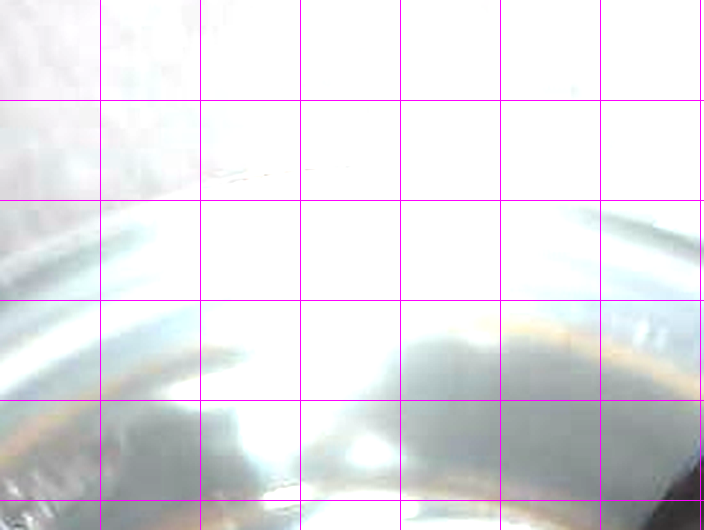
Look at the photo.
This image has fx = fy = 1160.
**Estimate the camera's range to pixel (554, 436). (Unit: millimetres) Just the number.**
227

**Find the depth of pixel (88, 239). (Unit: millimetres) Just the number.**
221

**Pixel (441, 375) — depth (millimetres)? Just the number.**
226

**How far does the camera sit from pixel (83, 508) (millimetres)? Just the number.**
213

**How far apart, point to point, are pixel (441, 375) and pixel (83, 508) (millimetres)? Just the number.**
71

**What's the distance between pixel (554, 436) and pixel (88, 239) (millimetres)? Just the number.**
97

